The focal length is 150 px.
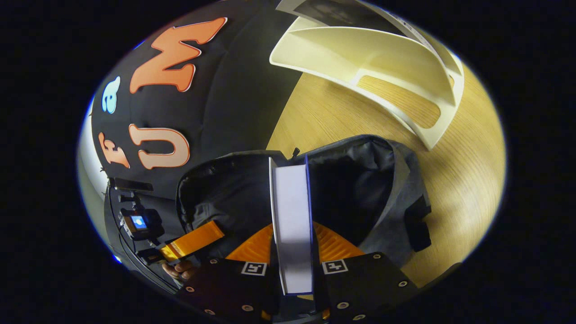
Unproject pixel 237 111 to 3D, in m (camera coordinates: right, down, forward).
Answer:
(-0.199, -0.238, 0.495)

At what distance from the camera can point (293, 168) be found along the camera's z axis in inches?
5.43

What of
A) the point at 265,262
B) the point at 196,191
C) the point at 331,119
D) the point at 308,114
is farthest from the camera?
the point at 308,114

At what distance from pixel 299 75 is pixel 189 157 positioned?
625 millimetres

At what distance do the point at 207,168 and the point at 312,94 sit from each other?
391mm

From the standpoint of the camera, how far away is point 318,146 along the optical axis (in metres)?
0.348

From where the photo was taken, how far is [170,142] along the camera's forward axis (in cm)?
45.2

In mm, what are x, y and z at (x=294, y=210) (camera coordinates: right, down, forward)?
(6, 47, 126)

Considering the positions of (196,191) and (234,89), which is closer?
(196,191)

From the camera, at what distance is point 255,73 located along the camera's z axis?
1.289ft

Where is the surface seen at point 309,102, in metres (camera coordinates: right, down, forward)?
(0.064, -0.220, 0.400)

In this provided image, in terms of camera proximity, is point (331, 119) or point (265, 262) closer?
point (265, 262)

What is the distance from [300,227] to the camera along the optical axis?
12.0 centimetres

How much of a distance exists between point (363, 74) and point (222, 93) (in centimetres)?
44.2

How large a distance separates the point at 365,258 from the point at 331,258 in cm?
2.3

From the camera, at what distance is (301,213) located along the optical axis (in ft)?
0.409

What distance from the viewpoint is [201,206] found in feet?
0.485

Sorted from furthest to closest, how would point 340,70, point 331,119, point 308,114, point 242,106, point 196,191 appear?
1. point 242,106
2. point 308,114
3. point 331,119
4. point 340,70
5. point 196,191

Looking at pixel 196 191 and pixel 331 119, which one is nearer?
pixel 196 191

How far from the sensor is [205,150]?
57.5 cm

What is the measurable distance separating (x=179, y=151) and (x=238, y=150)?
0.966ft

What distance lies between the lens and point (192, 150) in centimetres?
53.9

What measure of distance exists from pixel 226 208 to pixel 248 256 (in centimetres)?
9.2
